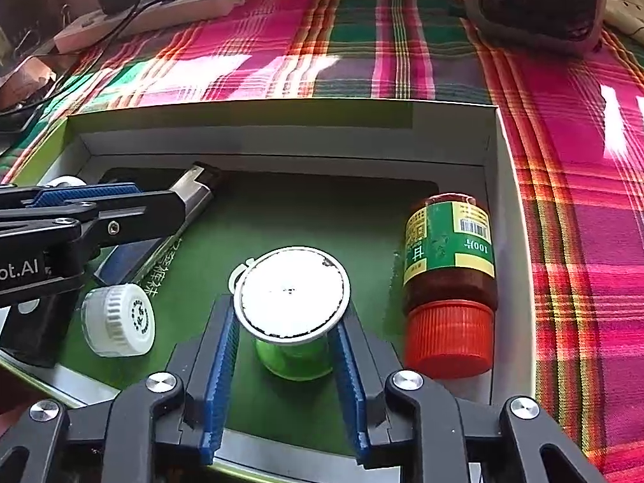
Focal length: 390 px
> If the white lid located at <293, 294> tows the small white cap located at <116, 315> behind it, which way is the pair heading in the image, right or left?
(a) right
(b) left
(a)
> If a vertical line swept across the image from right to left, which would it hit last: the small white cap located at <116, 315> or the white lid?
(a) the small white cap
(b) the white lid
(a)
